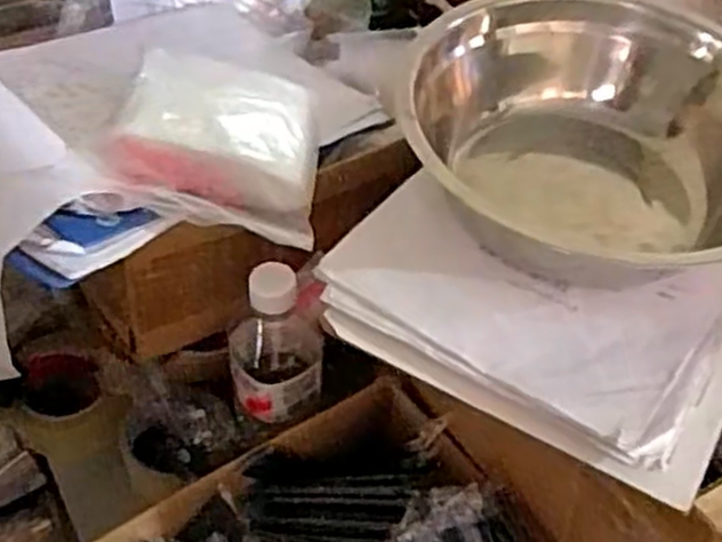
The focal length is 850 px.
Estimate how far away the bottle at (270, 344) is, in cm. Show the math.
Edges: (276, 261), (276, 426)
Actual span ~ 11.4 cm
Span in pixels = 426 - 261 = 165 px
Distance = focal length * actual span / span in pixels = 850 * 11.4 / 165 = 58.7 cm
